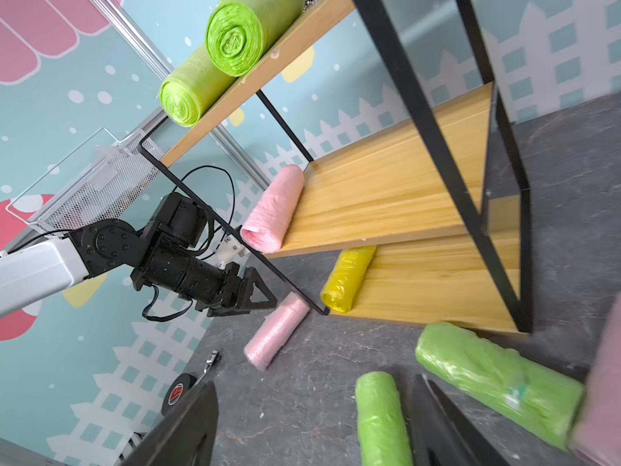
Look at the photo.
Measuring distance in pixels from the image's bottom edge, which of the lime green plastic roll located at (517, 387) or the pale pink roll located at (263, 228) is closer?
the lime green plastic roll
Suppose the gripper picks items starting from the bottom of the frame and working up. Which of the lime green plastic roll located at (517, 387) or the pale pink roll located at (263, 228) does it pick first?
the lime green plastic roll
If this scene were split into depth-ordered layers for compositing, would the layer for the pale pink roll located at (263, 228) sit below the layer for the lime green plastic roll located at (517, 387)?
yes
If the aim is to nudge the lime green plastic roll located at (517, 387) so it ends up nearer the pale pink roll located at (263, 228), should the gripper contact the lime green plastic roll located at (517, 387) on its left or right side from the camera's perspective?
right
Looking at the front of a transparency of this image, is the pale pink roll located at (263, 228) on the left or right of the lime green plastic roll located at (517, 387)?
left
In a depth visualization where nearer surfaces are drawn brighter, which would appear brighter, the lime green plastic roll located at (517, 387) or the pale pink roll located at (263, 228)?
the lime green plastic roll
